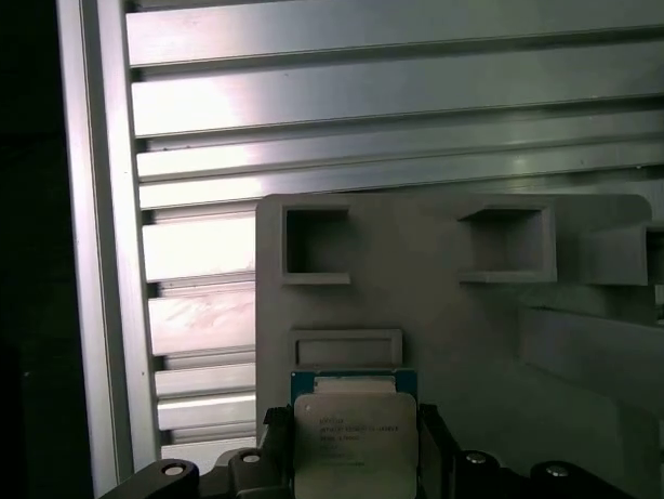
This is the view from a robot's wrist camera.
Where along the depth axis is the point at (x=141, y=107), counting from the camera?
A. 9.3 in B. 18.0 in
A
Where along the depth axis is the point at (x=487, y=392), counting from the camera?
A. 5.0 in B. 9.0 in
B
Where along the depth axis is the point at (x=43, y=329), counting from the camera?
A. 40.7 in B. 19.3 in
A
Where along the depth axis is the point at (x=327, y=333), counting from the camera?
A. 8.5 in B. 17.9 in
A
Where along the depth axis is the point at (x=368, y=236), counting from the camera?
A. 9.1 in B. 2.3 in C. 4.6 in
A
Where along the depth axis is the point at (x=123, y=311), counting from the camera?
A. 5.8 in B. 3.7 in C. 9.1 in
C
